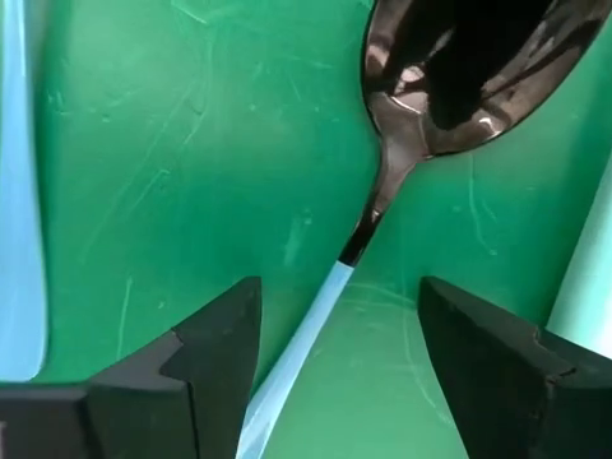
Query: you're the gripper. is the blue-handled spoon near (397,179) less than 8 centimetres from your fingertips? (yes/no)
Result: Yes
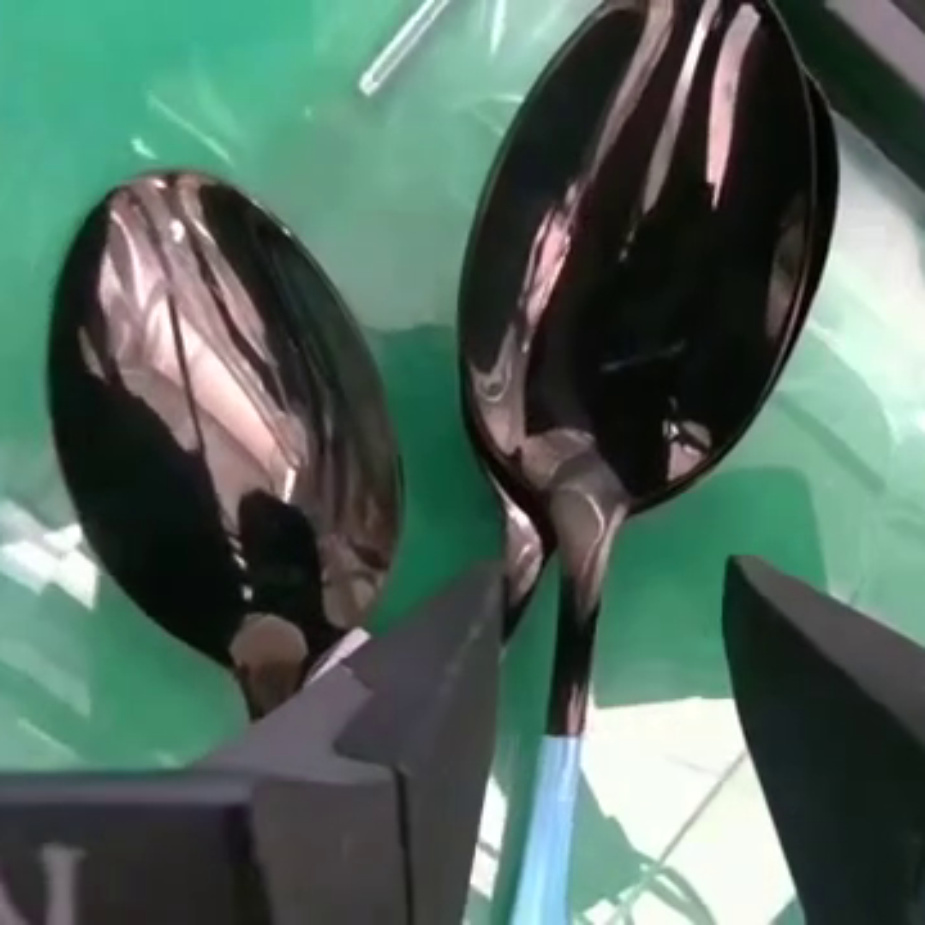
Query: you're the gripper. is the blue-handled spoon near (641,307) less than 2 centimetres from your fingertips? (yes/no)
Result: No
